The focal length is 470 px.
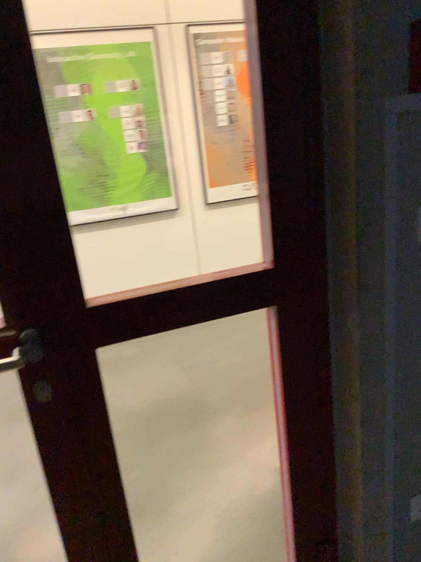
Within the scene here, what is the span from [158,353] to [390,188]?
7.93ft

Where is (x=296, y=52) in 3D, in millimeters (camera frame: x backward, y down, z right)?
(-922, -439, 171)

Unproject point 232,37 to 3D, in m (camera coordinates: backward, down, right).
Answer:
(-3.42, -1.74, 0.17)

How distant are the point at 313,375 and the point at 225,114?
2.91 metres

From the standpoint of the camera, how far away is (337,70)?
913 mm

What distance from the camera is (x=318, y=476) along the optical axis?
1.22m

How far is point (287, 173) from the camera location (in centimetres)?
98

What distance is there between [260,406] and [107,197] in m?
1.91

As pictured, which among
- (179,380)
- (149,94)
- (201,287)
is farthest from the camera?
(149,94)

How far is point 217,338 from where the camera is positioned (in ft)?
11.0

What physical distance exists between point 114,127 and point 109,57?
47cm

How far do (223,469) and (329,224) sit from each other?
1416 mm

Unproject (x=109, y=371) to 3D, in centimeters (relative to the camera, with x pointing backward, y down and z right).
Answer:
(-300, 62, -64)

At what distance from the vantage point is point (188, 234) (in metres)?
3.79

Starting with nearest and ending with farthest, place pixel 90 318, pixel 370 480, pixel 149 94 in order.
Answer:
pixel 90 318
pixel 370 480
pixel 149 94

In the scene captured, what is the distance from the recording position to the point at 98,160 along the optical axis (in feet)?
11.1

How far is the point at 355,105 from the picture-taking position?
92 centimetres

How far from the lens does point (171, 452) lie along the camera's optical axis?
2189 millimetres

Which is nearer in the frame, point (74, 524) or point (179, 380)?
point (74, 524)

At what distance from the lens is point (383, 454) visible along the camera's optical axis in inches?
46.9

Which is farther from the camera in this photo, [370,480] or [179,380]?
[179,380]

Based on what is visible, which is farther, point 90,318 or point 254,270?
point 254,270

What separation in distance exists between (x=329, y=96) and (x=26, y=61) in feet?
1.88
